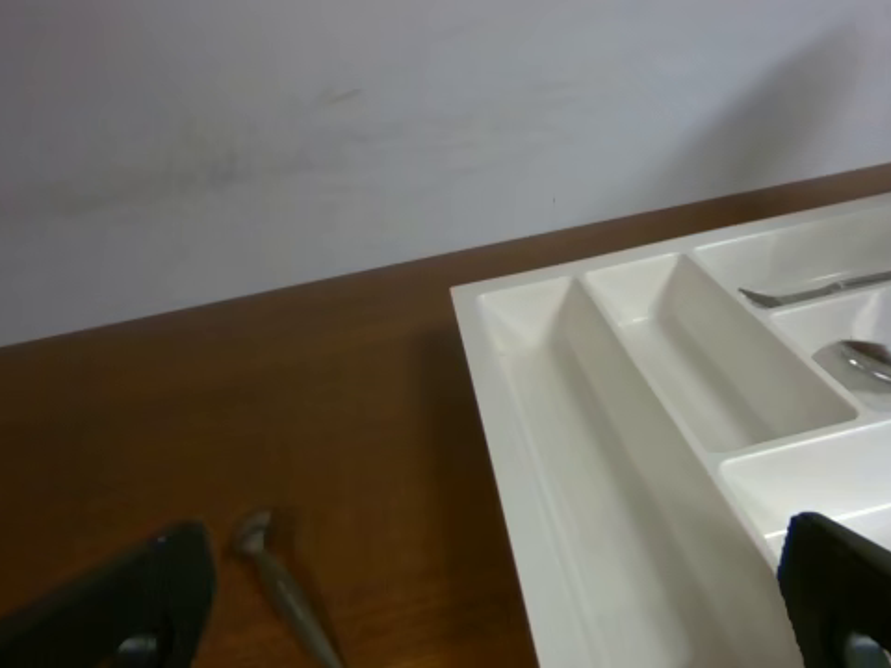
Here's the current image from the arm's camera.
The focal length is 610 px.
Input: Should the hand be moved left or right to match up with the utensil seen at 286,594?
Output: left
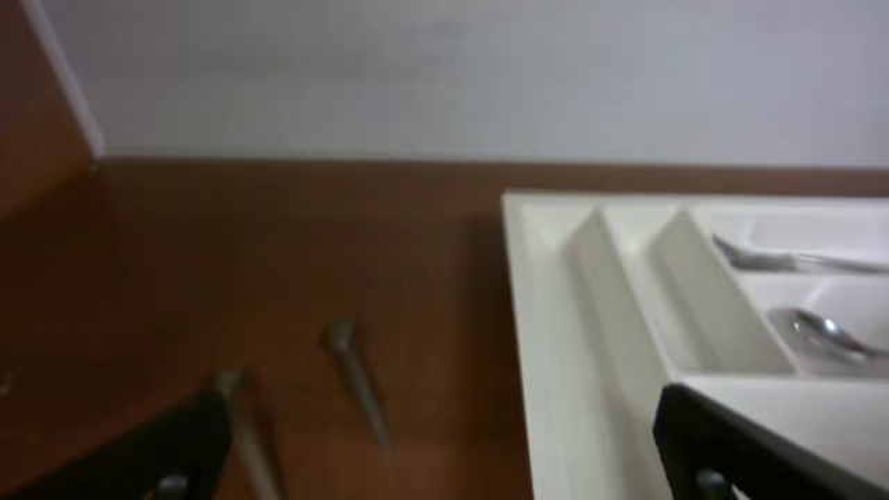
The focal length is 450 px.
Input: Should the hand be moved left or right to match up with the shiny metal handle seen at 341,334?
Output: left
